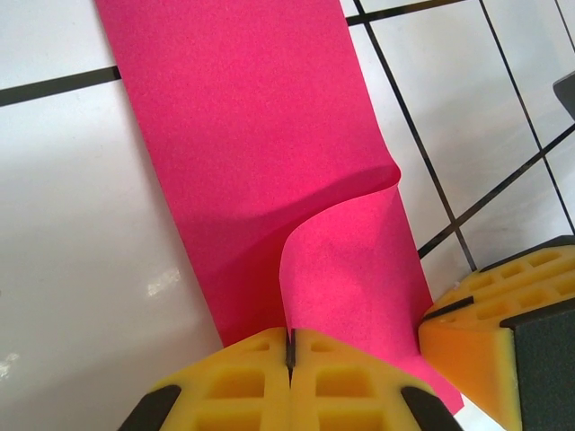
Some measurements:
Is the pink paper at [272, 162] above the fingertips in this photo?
Yes.
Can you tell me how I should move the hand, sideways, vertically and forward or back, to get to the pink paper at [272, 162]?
0.6 centimetres left, 3.6 centimetres up and 4.5 centimetres forward.
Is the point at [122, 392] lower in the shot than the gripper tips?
Yes.
